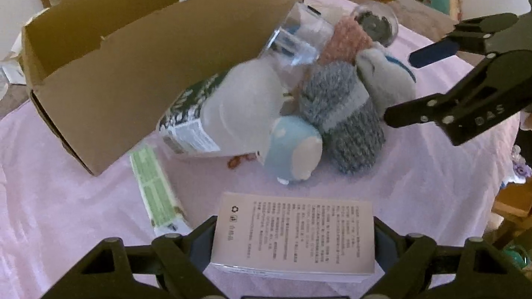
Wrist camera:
Grasp planning: width of the light blue toy? Answer in inches.

1.5 in.

Could you check which is nearer to the camera, the pale pink box at (x=294, y=236) or the white plastic bottle?

The pale pink box.

Could you estimate how far the light blue toy is from the camera? Answer in inches.

7.1 in.

Compute the depth of the open cardboard box at (x=149, y=54) in camera coordinates. Answer in inches.

7.0 in.

